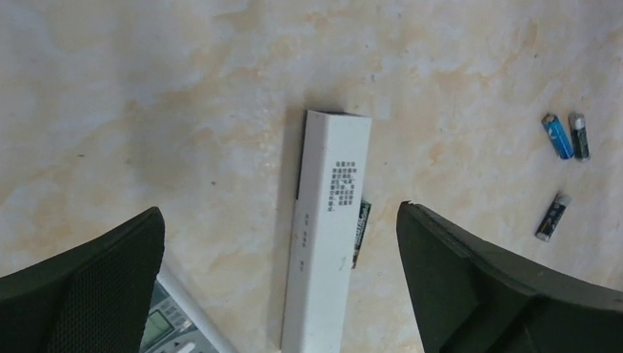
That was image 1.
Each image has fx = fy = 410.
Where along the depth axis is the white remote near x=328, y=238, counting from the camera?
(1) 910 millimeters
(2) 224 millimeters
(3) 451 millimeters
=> 2
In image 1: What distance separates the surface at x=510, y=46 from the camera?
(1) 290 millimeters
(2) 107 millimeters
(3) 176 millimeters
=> 1
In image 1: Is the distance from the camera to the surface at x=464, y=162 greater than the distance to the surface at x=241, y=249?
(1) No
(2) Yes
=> 2
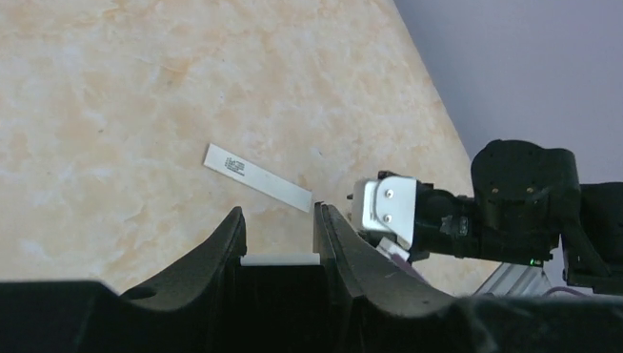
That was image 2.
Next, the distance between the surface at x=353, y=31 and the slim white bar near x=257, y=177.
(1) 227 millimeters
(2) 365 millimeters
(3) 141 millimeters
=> 2
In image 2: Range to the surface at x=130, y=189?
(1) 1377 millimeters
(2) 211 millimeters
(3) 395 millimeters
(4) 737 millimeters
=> 3
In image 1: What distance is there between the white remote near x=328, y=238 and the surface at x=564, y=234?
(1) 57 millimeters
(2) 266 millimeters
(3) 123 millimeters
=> 2
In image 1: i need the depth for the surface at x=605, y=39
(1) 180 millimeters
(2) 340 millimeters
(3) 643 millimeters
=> 2
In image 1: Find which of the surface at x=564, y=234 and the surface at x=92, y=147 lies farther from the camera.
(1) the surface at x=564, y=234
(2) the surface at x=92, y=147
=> 1
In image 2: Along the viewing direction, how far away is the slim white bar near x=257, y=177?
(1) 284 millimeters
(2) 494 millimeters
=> 2
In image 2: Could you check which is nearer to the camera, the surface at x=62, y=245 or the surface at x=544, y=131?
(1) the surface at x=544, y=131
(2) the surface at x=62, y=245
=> 2
